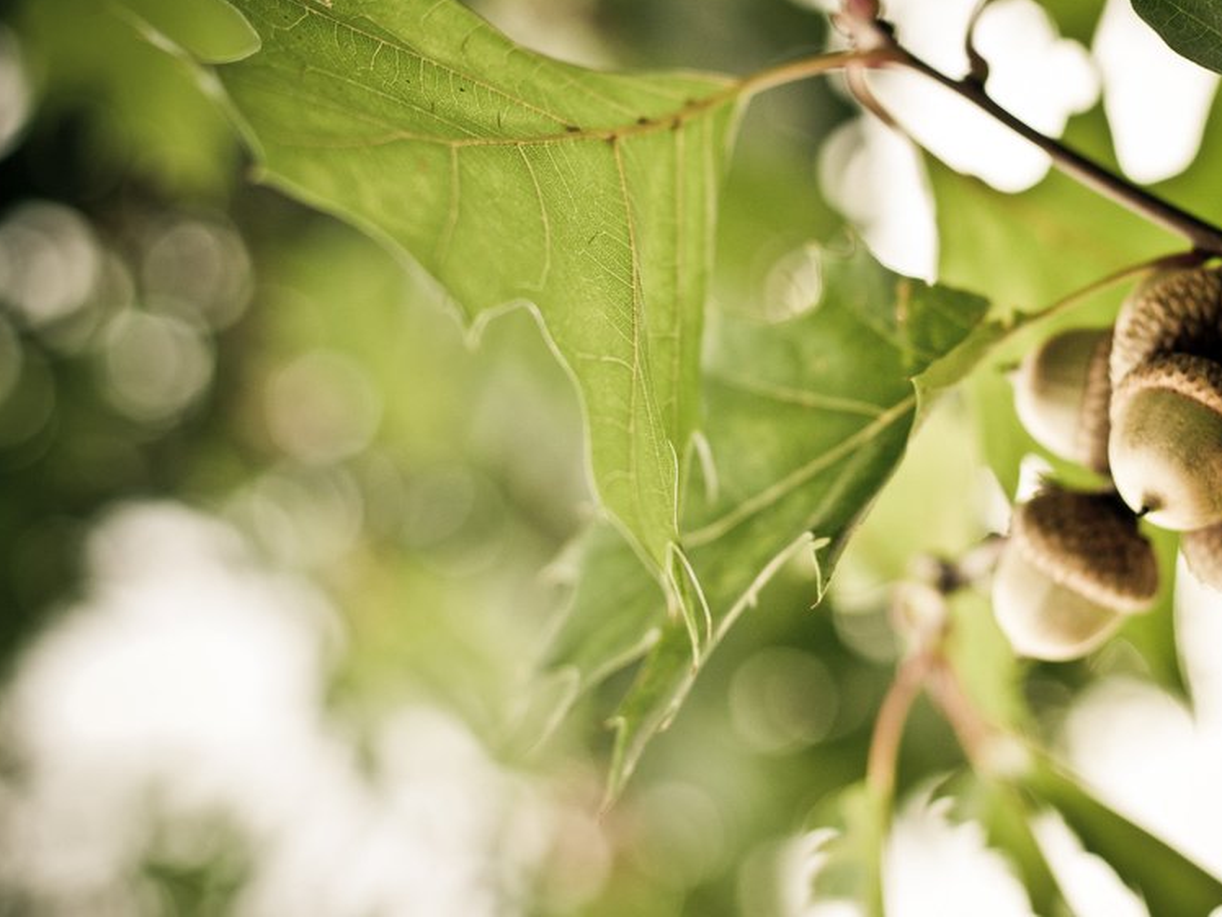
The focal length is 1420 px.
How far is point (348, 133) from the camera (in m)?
0.128
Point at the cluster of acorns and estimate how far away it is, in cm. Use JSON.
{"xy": [1219, 458], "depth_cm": 12.8}
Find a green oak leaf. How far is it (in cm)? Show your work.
Position in the image: (778, 471)
Opposite edges: (613, 791), (923, 285)
Apparent size = sqrt((923 - 613)**2 + (791 - 285)**2) = 593 px
Actual size ~ 6.6 cm
Distance from the camera = focal length * actual size / apparent size = 1420 * 6.6 / 593 = 15.8 cm
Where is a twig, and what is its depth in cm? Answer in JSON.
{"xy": [1141, 198], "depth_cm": 13.9}
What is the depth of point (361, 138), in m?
0.129
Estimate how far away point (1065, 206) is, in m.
0.189
